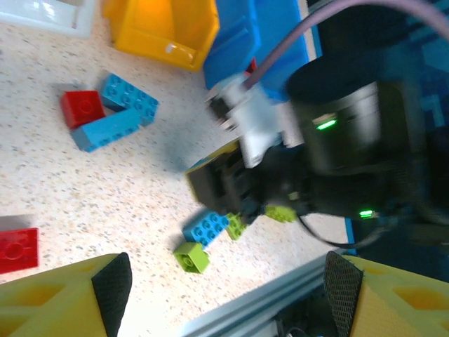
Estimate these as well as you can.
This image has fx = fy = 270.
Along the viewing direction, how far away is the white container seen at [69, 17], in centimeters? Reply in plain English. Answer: The range from the camera to the white container seen at [69, 17] is 25.4 cm.
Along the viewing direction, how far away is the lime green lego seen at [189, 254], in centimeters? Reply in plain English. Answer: The range from the camera to the lime green lego seen at [189, 254] is 31.5 cm.
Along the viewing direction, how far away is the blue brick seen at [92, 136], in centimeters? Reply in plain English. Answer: The range from the camera to the blue brick seen at [92, 136] is 25.9 cm.
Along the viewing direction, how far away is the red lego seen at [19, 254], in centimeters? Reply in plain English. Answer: The range from the camera to the red lego seen at [19, 254] is 21.1 cm.
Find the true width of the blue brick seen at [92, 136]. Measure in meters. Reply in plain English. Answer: The breadth of the blue brick seen at [92, 136] is about 0.024 m.
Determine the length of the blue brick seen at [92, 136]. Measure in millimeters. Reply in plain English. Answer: Measured along its longest side, the blue brick seen at [92, 136] is about 70 mm.
